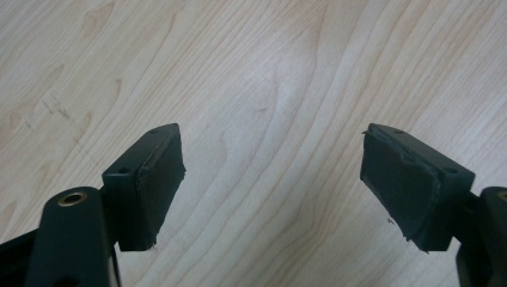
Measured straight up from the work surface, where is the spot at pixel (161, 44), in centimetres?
0.0 cm
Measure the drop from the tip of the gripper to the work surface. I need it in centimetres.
4.0 cm
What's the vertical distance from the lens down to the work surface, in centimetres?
14.8 cm
